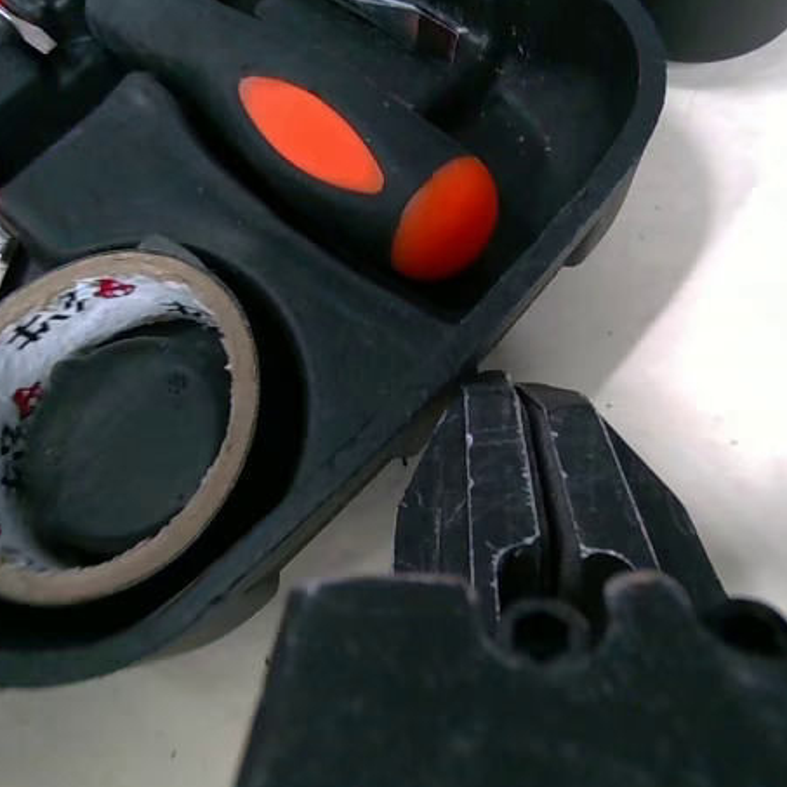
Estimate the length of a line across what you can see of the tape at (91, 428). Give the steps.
Physical size ≈ 4.8 cm
Endpoints: (91, 257), (91, 600)
Apparent size = 600 - 257 = 343 px
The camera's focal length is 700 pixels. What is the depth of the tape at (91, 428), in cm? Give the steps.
Distance = focal length · physical size / apparent size = 700 · 4.8 / 343 = 9.8 cm
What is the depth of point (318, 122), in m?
0.110
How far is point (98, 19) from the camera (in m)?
0.126
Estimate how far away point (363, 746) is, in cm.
4.9
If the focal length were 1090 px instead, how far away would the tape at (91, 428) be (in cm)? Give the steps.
Distance = focal length · physical size / apparent size = 1090 · 4.8 / 343 = 15.3 cm
